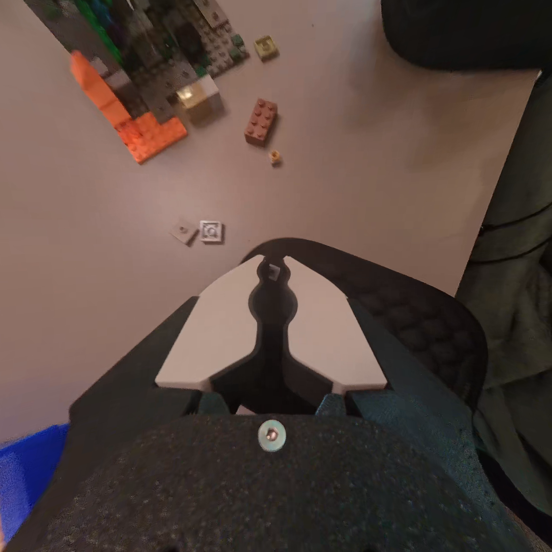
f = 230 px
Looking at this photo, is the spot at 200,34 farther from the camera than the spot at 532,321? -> Yes.
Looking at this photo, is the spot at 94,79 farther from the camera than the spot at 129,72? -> No.
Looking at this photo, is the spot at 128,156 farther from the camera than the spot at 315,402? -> Yes.
